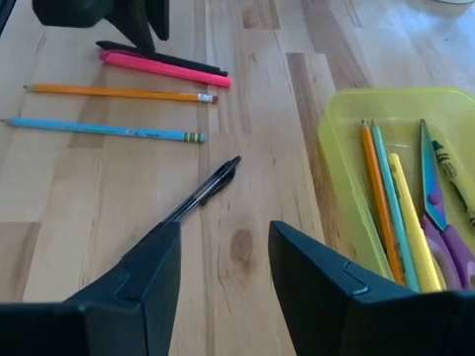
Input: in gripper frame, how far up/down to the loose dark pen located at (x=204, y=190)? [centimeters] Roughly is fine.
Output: The gripper should go 4 cm down.
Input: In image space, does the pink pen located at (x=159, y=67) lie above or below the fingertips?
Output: In the picture, the pink pen located at (x=159, y=67) is above the fingertips.
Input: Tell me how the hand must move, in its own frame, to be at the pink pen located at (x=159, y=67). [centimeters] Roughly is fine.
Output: In the end effector's own frame, reaching the pink pen located at (x=159, y=67) takes a move of 5 cm to the left, 5 cm up and 25 cm forward.
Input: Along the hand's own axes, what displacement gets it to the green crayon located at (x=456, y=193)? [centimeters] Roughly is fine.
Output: Move 21 cm to the right, 5 cm down and 15 cm forward.
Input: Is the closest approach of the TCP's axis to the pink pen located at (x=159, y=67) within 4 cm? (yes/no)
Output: no
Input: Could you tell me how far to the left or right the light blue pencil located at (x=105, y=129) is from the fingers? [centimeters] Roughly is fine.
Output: Best guess: 9 cm to the left.
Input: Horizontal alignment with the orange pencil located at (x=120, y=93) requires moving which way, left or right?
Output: I'm going with left.
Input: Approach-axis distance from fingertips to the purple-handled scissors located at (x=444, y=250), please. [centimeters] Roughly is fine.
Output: About 10 cm, forward only.
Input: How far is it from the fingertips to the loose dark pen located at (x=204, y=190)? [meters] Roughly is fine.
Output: roughly 0.15 m
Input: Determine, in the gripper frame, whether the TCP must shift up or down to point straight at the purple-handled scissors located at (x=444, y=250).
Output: Move the gripper down.
